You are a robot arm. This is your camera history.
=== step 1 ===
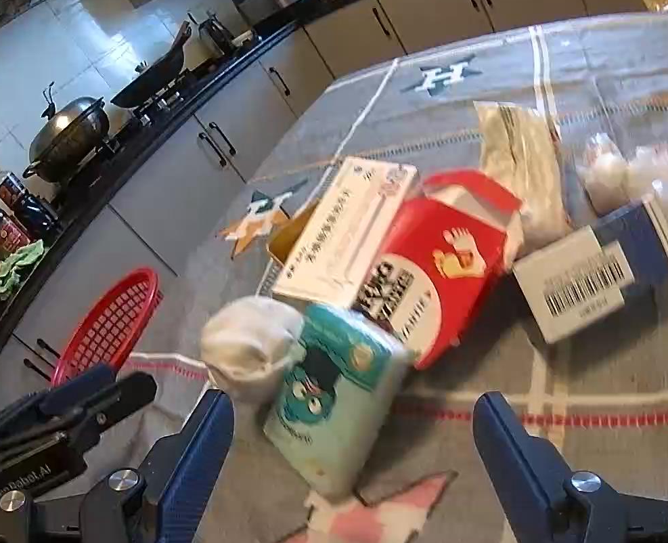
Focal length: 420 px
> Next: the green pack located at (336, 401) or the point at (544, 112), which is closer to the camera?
the green pack located at (336, 401)
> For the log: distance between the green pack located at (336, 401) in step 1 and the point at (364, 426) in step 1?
about 16 mm
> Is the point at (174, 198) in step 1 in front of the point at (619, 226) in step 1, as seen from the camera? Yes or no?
no
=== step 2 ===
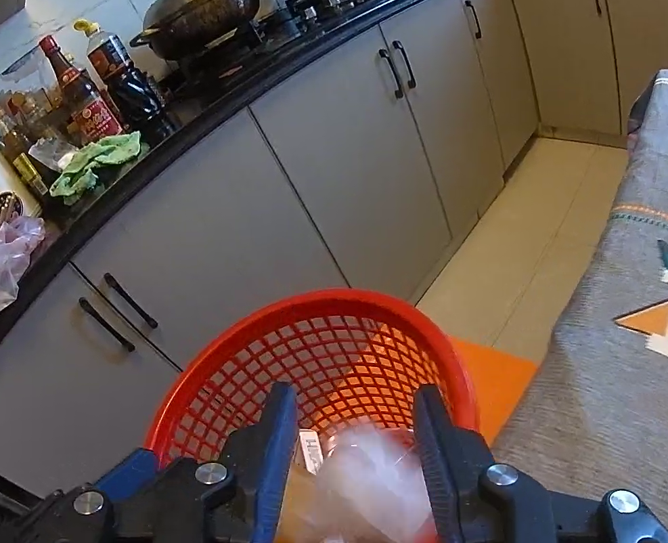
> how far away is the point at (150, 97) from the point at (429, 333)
about 792 mm
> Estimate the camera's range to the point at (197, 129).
about 618 mm
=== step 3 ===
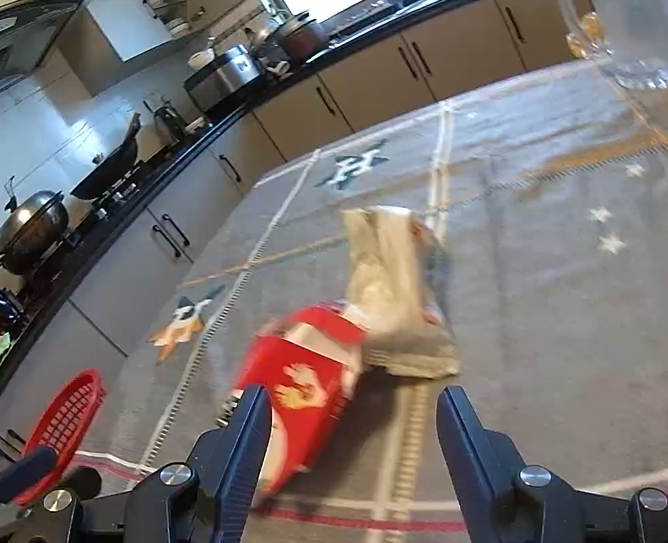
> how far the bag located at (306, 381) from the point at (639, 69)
about 431 mm
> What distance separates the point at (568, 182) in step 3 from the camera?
about 263 mm
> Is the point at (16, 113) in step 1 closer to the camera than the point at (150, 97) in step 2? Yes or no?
no
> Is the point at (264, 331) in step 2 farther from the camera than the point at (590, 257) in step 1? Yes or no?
yes
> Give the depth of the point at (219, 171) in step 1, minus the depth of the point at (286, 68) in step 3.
-747 mm
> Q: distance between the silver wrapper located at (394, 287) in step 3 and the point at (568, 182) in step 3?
about 161 mm
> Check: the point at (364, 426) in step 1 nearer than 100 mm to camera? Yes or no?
no
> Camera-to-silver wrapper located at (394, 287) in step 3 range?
about 227 mm
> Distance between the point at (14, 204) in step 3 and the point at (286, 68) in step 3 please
about 1460 mm
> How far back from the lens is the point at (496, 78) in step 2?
about 1199 mm
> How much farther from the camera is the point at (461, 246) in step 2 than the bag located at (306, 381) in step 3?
1091 mm
